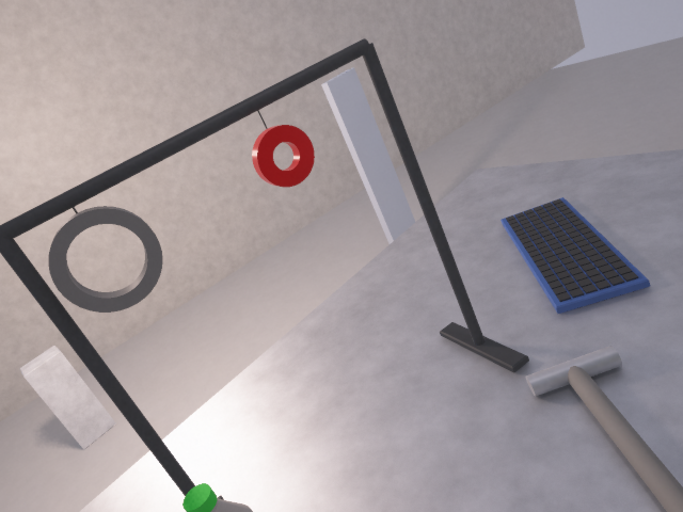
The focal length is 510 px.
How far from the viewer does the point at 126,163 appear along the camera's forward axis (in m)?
0.511

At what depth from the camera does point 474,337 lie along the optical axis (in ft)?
2.556

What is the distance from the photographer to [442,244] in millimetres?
714

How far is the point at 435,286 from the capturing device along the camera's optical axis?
1005 mm

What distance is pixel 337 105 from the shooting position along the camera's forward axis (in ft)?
8.226

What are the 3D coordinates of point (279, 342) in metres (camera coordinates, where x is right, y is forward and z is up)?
(-0.130, 1.060, -0.180)

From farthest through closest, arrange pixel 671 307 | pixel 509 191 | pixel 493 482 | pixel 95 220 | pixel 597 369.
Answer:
pixel 509 191 → pixel 671 307 → pixel 597 369 → pixel 493 482 → pixel 95 220

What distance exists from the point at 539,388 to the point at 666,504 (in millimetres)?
193

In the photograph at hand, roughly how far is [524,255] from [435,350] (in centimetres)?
26.1

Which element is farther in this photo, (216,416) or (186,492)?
(216,416)

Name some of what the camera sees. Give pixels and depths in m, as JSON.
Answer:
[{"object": "hammer", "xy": [615, 422], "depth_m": 0.565}, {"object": "keyboard", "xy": [571, 256], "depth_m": 0.886}]

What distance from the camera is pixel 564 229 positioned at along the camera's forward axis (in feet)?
3.174

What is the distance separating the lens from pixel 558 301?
797mm

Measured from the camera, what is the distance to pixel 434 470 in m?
0.633

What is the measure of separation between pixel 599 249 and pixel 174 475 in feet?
2.389

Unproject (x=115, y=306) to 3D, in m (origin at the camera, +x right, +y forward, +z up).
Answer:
(-0.231, 0.514, -0.052)

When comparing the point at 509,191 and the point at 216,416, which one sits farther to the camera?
the point at 509,191

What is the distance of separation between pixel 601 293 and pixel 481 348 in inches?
7.51
